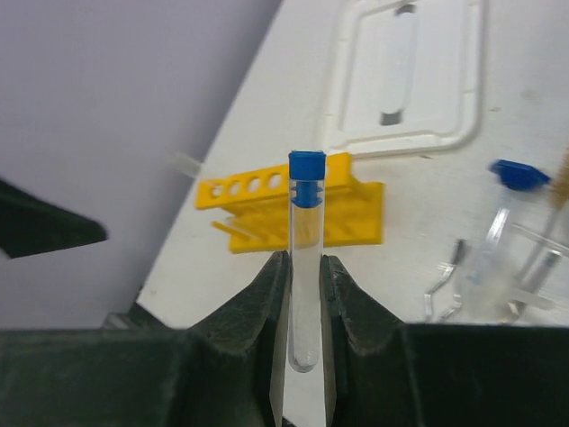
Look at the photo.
(1) Which object has the greater depth, the blue-capped vial at pixel [306, 222] or the yellow rack at pixel [353, 207]?
Solution: the yellow rack
(2) Which object has the greater depth, the point at [208, 235] or the point at [255, 339]?
Solution: the point at [208, 235]
(3) Which object has the greater depth, the point at [45, 41] or the point at [391, 204]?
Solution: the point at [45, 41]
(4) Which object has the greater depth, the point at [531, 174] or the point at [441, 116]?
Solution: the point at [441, 116]
(5) Is the point at [522, 190] less than 7 inches out from the lens? (Y/N)
Solution: N
